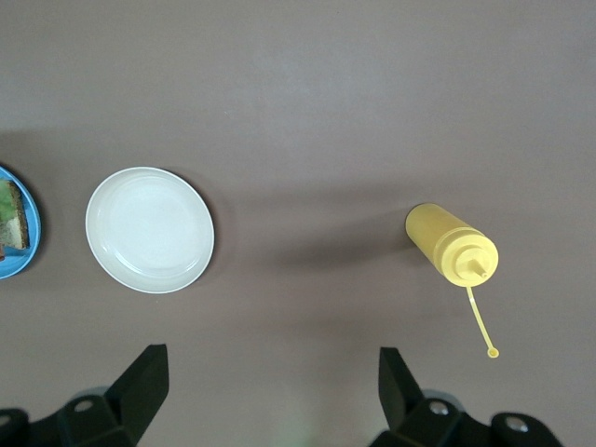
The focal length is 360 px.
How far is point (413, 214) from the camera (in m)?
0.52
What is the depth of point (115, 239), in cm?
56.6
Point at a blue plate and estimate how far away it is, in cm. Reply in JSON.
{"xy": [17, 260], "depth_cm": 57.2}
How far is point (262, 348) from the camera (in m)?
0.61
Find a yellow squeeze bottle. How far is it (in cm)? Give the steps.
Location: (460, 251)
Opposite edges: (454, 283), (498, 254)
Span in pixels = √((498 − 454)² + (283 − 254)²) = 53 px
Physical span ≈ 5.6 cm
Depth = focal length × physical span ÷ span in pixels = 360 × 5.6 ÷ 53 = 38.0 cm
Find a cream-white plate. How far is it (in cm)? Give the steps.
Location: (147, 221)
Opposite edges: (86, 230), (213, 230)
Span in pixels = 213 − 86 = 127 px
Physical span ≈ 19.7 cm
Depth = focal length × physical span ÷ span in pixels = 360 × 19.7 ÷ 127 = 55.8 cm
